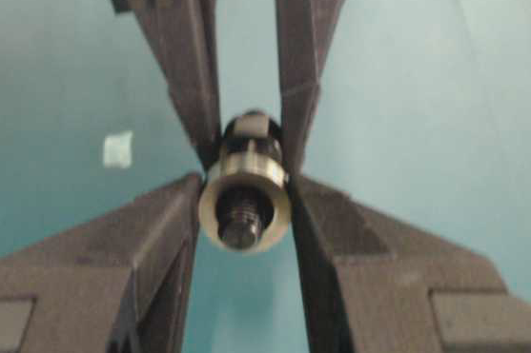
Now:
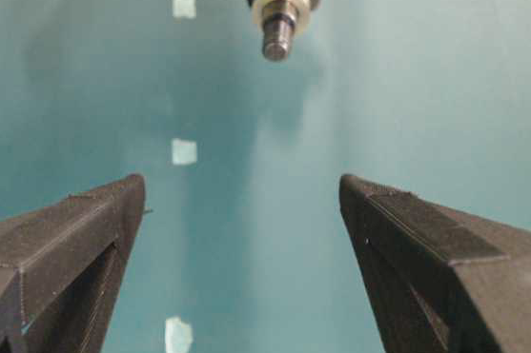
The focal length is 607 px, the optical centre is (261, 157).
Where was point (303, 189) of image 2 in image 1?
out of view
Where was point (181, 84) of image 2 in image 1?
hidden
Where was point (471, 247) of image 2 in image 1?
on the gripper
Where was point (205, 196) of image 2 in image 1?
out of view
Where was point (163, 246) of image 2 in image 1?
out of view
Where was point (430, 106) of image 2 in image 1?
hidden
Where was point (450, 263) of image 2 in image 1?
on the gripper
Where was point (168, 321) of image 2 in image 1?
out of view
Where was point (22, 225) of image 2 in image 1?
on the gripper
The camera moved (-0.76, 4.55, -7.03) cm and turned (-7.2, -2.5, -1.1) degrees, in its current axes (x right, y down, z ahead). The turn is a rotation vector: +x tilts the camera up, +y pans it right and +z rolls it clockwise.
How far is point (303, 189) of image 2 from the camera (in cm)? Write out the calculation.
In image 1: out of view, so can't triangulate
Depth by eye ≈ 28.8 cm
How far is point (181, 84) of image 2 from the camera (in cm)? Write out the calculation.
In image 1: hidden, so can't triangulate
Depth by eye ≈ 30.6 cm
